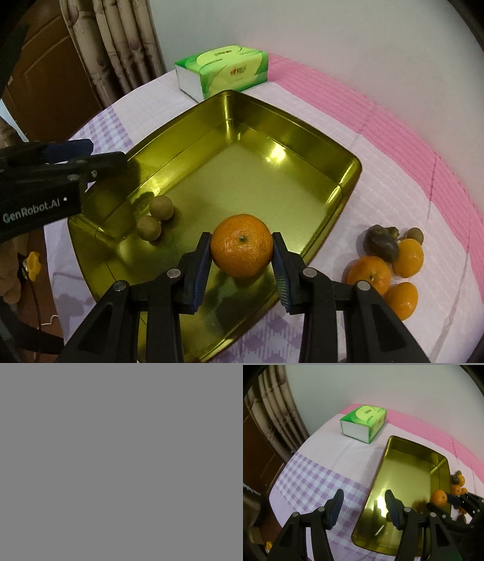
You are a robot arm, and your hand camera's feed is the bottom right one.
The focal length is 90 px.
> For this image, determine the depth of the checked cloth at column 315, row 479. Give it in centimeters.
20.2 centimeters.
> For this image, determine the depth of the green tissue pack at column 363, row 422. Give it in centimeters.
21.7 centimeters.
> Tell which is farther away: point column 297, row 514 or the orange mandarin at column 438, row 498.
The orange mandarin at column 438, row 498.
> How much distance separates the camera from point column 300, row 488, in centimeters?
19.0 centimeters.
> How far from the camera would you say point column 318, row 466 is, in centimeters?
22.2 centimeters.
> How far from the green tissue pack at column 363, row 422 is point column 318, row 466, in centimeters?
16.2 centimeters.
